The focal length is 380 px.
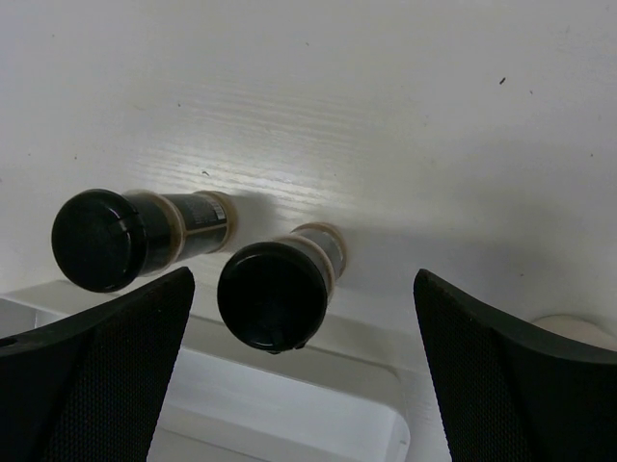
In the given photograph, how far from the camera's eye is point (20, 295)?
23.7cm

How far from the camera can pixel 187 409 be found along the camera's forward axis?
0.259 m

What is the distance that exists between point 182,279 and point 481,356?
0.342 feet

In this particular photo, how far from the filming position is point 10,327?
0.830 ft

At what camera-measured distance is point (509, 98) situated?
0.211 metres

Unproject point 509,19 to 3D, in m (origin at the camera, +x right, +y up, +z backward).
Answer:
(0.107, 0.116, -0.207)

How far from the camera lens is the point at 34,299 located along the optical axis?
23.4 centimetres

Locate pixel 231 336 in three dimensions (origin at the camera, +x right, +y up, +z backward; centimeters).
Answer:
(-5.4, -6.9, -24.1)

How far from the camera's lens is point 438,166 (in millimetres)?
221

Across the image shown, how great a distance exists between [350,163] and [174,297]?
0.135 meters

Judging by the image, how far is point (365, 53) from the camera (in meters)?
0.221

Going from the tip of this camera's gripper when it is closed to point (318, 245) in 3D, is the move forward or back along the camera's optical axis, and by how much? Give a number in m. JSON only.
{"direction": "forward", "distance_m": 0.033}

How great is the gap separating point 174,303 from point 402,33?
0.191 meters

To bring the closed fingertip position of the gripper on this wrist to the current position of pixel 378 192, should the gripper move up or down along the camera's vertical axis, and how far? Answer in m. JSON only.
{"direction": "up", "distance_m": 0.041}

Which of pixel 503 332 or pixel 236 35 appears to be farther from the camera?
pixel 236 35

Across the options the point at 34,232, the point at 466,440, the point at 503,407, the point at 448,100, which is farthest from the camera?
the point at 34,232

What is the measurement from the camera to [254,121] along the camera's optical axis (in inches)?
9.27

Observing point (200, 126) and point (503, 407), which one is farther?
point (200, 126)

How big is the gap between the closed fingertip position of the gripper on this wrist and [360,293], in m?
0.094

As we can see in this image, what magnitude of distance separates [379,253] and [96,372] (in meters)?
0.170

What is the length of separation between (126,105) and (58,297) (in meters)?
0.135

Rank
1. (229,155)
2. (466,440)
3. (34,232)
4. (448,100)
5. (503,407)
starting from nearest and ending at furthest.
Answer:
(503,407)
(466,440)
(448,100)
(229,155)
(34,232)

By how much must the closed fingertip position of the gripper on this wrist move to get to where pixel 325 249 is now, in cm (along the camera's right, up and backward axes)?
(1.0, 0.8, -3.8)

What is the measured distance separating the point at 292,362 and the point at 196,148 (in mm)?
147

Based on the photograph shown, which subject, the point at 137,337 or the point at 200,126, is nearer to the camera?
the point at 137,337

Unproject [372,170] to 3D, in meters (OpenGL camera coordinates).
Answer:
(0.033, 0.034, -0.227)

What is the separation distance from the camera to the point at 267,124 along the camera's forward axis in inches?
9.23
